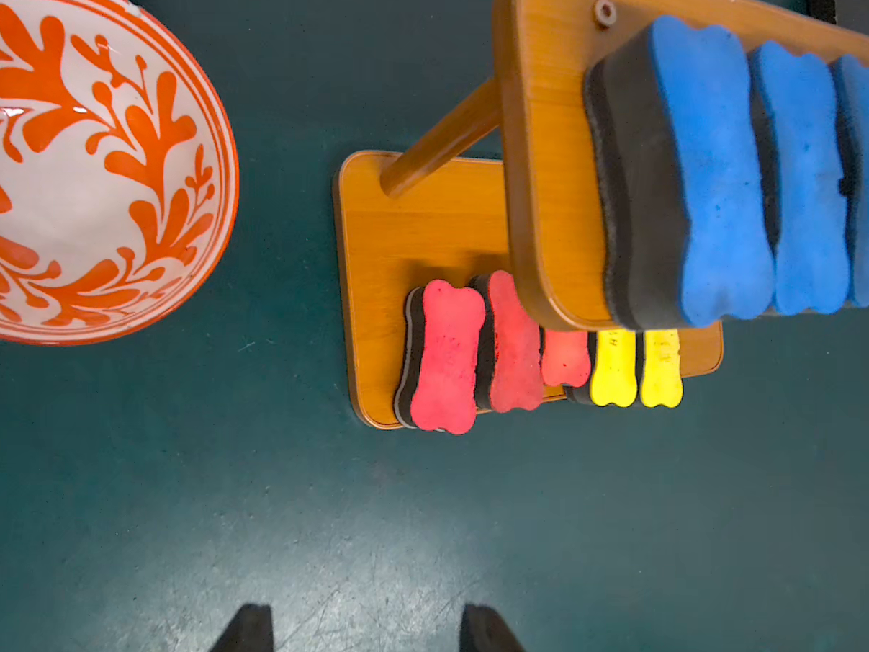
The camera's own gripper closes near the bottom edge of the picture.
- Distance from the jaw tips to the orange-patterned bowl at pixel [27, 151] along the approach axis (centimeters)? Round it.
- 14 cm in the pointing direction.
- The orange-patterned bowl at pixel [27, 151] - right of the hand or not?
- No.
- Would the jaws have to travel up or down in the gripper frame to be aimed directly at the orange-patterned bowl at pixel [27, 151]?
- The gripper should go up.
